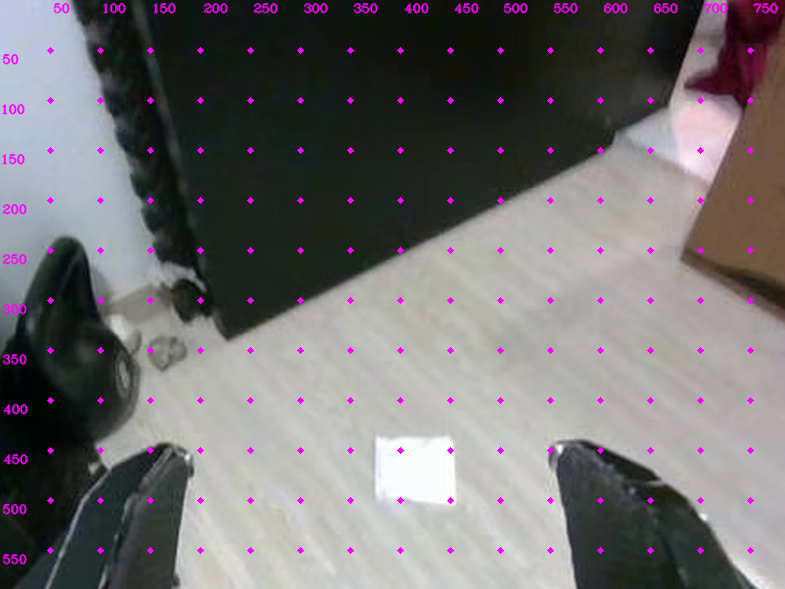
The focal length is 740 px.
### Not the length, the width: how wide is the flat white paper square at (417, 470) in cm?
10.1

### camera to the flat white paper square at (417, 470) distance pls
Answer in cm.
92.2

